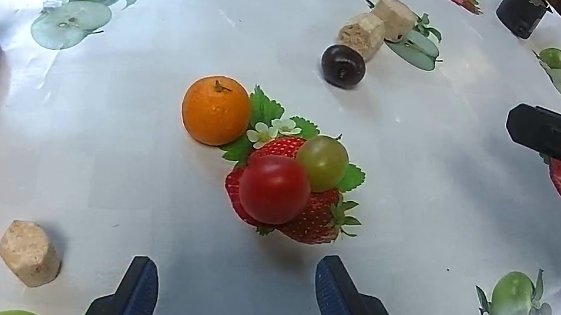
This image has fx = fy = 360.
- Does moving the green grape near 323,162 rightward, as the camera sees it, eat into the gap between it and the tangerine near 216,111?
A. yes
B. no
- B.
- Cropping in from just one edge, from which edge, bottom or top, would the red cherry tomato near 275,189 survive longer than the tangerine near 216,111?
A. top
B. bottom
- A.
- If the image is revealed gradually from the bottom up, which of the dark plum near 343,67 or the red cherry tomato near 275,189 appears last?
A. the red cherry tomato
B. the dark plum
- B.
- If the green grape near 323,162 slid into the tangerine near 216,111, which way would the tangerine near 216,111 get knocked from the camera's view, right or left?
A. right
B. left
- B.
